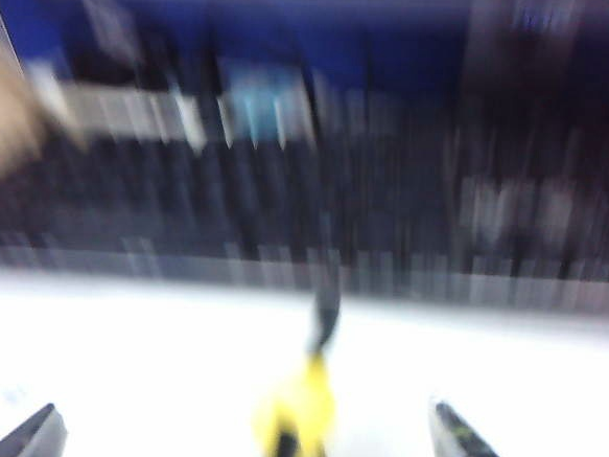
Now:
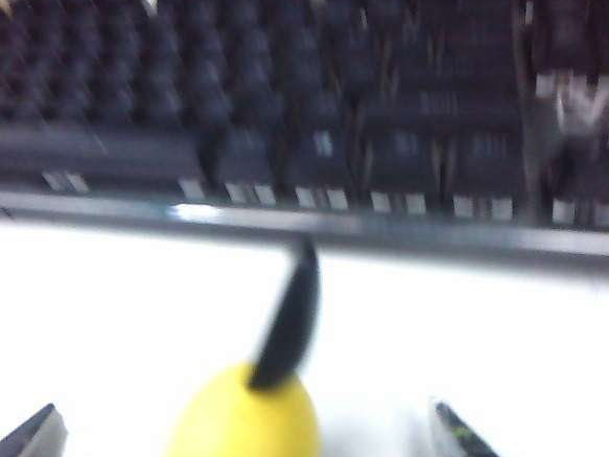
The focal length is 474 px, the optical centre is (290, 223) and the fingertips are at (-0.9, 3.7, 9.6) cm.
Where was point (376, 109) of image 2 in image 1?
[358, 200]
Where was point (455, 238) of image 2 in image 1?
[414, 281]
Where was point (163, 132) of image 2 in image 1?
[213, 212]
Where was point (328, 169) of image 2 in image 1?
[328, 236]
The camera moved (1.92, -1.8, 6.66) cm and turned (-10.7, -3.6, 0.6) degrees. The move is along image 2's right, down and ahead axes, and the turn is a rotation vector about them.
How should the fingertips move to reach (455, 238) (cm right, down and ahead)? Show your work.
In image 1: (414, 281)
Lens distortion: small
Corrected for the turn = (414, 281) rotated by (10.7, 3.6, -0.6) degrees = (446, 191)
Parallax in y = 191 - 238 = -47 px
Pixels from centre = 191 - 223 = -32 px
Depth = (focal length * move down - pixels from centre * move ahead) / parallax = (474 * (-1.8) - (-32) * 6.66) / (-47) = (-853.2 - (-213.12)) / (-47) = -640.08 / (-47) = 13.6 cm
Right of the camera = (x - centre x) * depth / focal length = (455 - 290) * 13.6 / 474 = 4.7 cm
Down from the camera = (y - centre y) * depth / focal length = (238 - 223) * 13.6 / 474 = 0.4 cm
Offset = (right, down, depth) - fingertips = (4.7, 0.4, 13.6) - (-0.9, 3.7, 9.6) = (5.6, -3.3, 4.0) cm
Between the fingers? no
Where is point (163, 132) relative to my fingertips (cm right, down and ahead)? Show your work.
In image 1: (213, 212)
Lens distortion: small
Corrected for the turn = (213, 212) rotated by (10.7, 3.6, -0.6) degrees = (241, 123)
Parallax in x = 241 - 163 = 78 px
Pixels from centre = 241 - 290 = -49 px
Depth = (focal length * move right - pixels from centre * move ahead) / parallax = (474 * 1.92 - (-49) * 6.66) / 78 = (910.08 - (-326.34)) / 78 = 1236.42 / 78 = 15.9 cm
Right of the camera = (x - centre x) * depth / focal length = (163 - 290) * 15.9 / 474 = -4.3 cm
Down from the camera = (y - centre y) * depth / focal length = (132 - 223) * 15.9 / 474 = -3.1 cm
Offset = (right, down, depth) - fingertips = (-4.3, -3.1, 15.9) - (-0.9, 3.7, 9.6) = (-3.4, -6.8, 6.3) cm
Between the fingers? no
